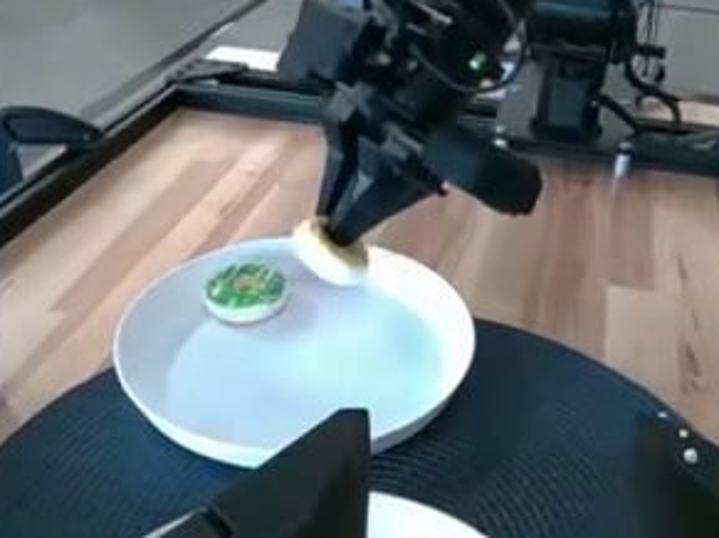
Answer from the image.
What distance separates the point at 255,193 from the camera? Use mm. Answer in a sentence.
In camera coordinates, the point at 255,193 has a depth of 653 mm.
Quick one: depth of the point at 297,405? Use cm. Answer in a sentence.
From where the picture was taken, the point at 297,405 is about 42.3 cm away.
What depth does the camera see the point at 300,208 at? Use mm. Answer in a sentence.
Seen from the camera, the point at 300,208 lies at a depth of 633 mm.
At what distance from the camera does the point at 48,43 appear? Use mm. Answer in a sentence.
The distance between the lens and the point at 48,43 is 3533 mm.
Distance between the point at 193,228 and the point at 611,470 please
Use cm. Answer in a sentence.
The estimated distance from the point at 611,470 to the point at 193,228 is 35.2 cm.
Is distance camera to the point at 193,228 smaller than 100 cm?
Yes
